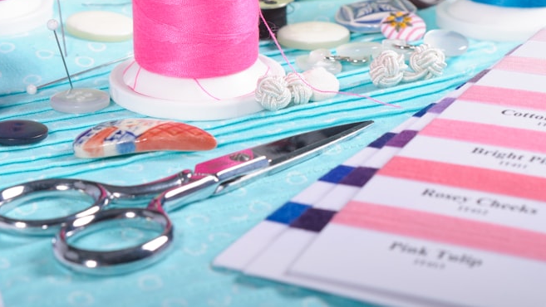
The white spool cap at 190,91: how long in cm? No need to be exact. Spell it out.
five centimetres
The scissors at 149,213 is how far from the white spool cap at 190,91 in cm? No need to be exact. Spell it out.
seven centimetres
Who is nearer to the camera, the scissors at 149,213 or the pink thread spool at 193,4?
the scissors
